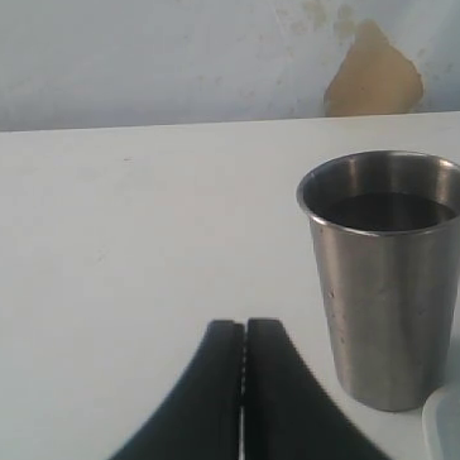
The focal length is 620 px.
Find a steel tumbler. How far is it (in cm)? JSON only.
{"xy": [387, 279], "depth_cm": 29.3}
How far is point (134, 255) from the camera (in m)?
0.516
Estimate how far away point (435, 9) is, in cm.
69.9
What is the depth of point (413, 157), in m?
0.338
